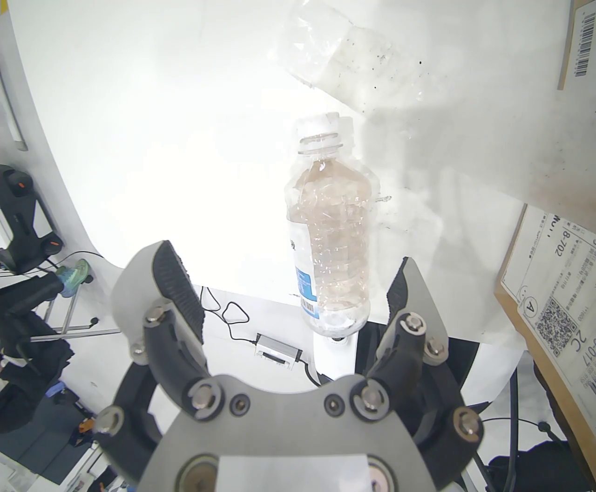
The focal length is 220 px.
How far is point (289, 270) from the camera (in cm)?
26.2
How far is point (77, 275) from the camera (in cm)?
149.9
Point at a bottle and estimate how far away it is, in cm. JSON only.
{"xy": [328, 197], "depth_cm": 15.3}
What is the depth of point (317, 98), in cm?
17.0
